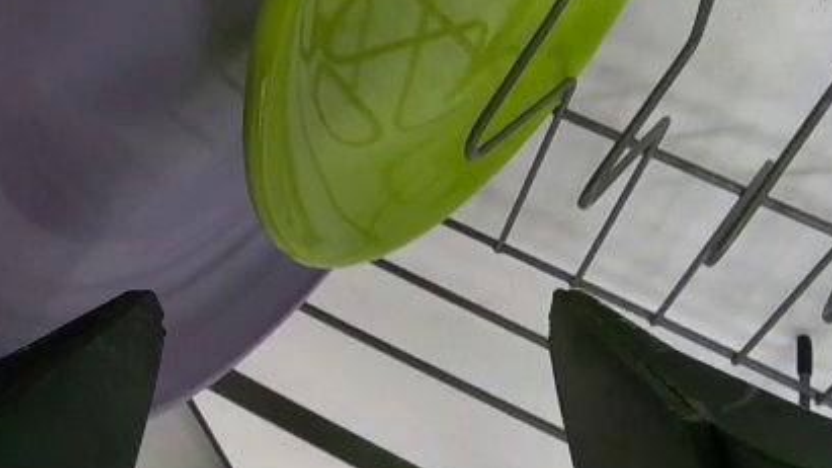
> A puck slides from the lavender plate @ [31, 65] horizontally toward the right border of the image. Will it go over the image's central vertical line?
Yes.
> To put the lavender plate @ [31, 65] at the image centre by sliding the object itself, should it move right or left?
Right.
